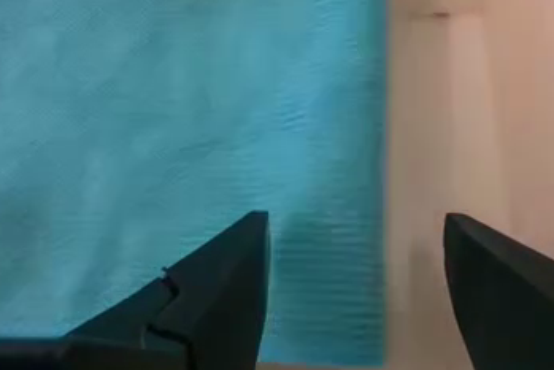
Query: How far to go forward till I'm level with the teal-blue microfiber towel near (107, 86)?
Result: 3.8 cm
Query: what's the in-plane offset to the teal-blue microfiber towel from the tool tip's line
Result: 6.5 cm to the left, 2.3 cm up
